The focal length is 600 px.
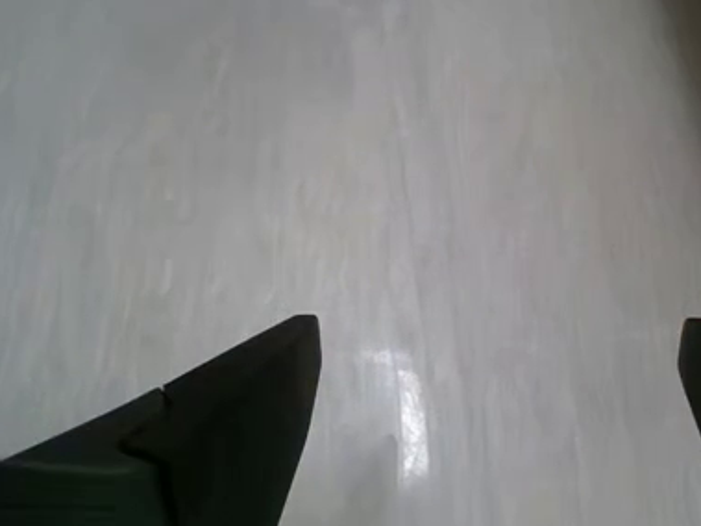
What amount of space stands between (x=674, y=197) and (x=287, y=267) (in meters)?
0.19

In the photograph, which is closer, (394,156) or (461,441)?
(461,441)

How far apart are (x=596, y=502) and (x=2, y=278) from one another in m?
0.22

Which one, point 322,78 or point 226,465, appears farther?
point 322,78

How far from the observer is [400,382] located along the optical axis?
0.22 metres

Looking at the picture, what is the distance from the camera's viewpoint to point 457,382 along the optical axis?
22.5 cm

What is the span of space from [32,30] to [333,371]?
0.18 meters

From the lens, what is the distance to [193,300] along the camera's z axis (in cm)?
22.2

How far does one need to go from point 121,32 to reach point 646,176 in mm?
241

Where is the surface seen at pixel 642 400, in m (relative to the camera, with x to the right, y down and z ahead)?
(0.120, 0.057, 0.233)

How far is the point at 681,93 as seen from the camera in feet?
0.96

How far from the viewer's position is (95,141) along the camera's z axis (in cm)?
23.7

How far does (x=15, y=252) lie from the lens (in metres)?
0.22

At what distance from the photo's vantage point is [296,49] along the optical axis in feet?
0.87

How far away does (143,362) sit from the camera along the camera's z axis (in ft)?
0.70

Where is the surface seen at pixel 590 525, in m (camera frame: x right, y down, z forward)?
(0.089, 0.097, 0.213)

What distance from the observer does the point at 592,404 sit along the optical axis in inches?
9.02

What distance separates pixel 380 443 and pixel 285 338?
0.427ft

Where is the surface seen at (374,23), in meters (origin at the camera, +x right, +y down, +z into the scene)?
(0.012, -0.112, 0.277)

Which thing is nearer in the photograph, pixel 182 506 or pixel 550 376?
pixel 182 506

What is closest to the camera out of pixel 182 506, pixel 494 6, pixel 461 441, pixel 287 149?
pixel 182 506

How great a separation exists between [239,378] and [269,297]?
146 millimetres

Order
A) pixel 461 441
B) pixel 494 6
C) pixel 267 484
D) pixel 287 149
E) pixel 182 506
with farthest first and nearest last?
pixel 494 6 → pixel 287 149 → pixel 461 441 → pixel 267 484 → pixel 182 506
